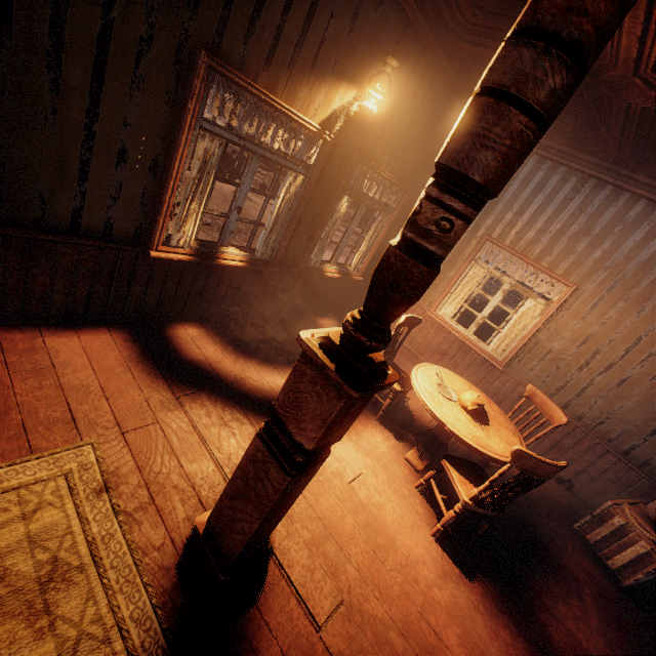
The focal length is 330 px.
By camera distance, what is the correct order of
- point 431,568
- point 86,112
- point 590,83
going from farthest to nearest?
point 590,83
point 431,568
point 86,112

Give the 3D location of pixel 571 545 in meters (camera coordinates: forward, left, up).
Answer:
(3.80, -2.82, -2.53)

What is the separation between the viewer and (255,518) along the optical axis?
1.67 metres

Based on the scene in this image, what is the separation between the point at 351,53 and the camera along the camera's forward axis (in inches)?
124

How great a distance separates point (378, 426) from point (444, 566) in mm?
1473

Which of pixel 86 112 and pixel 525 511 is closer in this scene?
pixel 86 112

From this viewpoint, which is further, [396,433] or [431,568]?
[396,433]

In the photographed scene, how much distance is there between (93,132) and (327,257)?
11.1 meters

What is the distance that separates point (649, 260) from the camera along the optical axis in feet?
14.3

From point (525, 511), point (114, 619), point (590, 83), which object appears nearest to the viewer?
point (114, 619)

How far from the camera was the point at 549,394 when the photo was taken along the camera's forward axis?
16.8ft

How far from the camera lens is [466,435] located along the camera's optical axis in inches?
122

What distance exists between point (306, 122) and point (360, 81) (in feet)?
2.62

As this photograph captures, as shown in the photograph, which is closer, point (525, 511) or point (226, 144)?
point (226, 144)

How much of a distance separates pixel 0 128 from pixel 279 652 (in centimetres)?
346

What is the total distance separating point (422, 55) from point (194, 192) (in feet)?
10.00

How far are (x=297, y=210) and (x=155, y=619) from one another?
12.0ft

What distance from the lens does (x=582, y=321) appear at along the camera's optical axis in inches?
190

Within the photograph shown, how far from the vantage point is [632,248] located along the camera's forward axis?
4441 millimetres

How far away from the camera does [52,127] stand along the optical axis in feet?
6.99

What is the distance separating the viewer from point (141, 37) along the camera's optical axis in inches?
84.2

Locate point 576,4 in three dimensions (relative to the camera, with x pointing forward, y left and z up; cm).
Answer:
(82, -62, 81)

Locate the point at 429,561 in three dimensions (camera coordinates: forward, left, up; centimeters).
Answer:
(276, -86, -196)
